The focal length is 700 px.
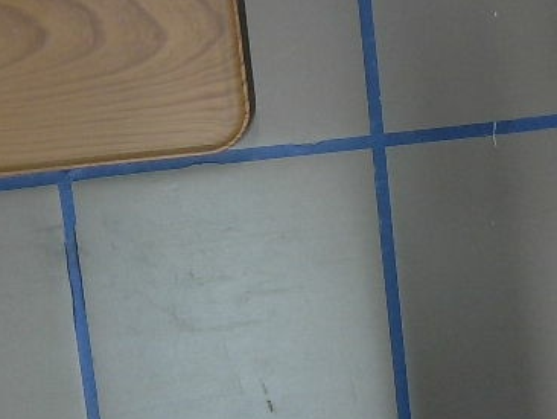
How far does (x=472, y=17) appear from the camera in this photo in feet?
1.69

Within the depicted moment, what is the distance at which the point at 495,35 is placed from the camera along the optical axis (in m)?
0.51

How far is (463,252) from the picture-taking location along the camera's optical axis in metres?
0.53

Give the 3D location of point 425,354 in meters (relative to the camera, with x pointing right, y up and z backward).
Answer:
(0.113, -0.111, -0.534)

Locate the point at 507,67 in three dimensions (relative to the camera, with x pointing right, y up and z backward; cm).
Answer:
(17.0, 10.5, -51.5)

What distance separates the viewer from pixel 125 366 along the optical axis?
1.820 ft

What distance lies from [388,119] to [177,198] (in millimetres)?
171

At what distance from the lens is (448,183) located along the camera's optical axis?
524mm

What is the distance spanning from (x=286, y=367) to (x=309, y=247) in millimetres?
95

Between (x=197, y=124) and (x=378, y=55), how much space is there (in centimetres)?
14.5

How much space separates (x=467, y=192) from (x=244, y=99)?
0.598 feet

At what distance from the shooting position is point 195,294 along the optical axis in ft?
1.79

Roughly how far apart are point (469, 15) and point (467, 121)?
7.7 cm

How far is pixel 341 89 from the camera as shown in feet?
1.73

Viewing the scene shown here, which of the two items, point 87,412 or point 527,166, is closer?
point 527,166

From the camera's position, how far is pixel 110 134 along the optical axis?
54.3 centimetres

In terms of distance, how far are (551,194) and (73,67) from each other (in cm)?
37.2

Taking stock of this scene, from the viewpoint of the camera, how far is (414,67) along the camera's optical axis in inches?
20.51

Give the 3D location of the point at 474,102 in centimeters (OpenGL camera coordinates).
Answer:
(14.6, 8.0, -51.9)
